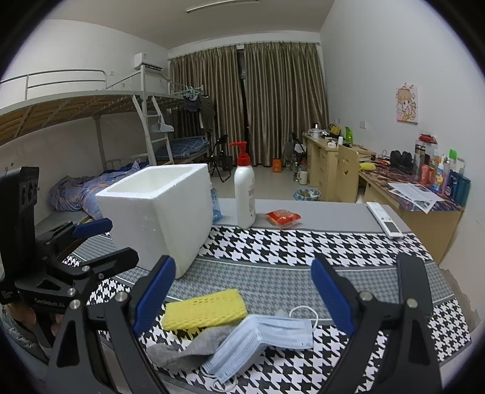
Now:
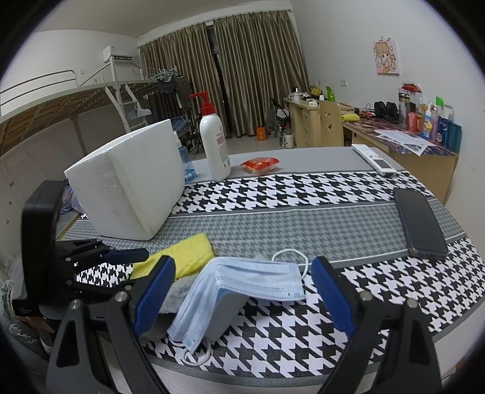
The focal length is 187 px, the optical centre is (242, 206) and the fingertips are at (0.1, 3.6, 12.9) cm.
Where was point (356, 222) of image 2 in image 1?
[361, 285]
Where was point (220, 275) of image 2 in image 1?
[259, 332]
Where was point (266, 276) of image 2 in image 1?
[288, 330]
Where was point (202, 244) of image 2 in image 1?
[237, 300]
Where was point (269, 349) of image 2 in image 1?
[282, 382]
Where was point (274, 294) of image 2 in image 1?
[292, 343]
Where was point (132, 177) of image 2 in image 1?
[171, 223]
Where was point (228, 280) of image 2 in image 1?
[264, 336]
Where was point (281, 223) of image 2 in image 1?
[298, 281]
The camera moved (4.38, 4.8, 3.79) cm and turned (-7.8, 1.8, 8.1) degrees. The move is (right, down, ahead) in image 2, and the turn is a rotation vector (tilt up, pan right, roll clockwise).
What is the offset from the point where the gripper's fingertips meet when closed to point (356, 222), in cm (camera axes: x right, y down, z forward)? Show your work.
Match in image 1: (361, 285)
Lens distortion: too large to triangulate
Depth by eye ≈ 23.3 cm
Right of the camera ≈ 16.5 cm
Down from the camera ≈ 2.3 cm
Offset = (right, down, depth) - fingertips = (16.5, 2.3, 23.3) - (0.1, 3.6, 12.9) = (16.4, -1.3, 10.4) cm
Would closing now pinch that exact spot? no
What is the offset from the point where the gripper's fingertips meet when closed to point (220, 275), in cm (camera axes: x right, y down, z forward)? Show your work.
Match in image 1: (259, 332)
Lens distortion: too large to triangulate
Depth by eye ≈ 13.0 cm
Right of the camera ≈ -1.7 cm
Down from the camera ≈ 5.1 cm
Offset = (right, down, depth) - fingertips = (-1.7, 5.1, 13.0) - (0.1, 3.6, 12.9) = (-1.8, 1.5, 0.1) cm
Would closing now pinch that exact spot? maybe
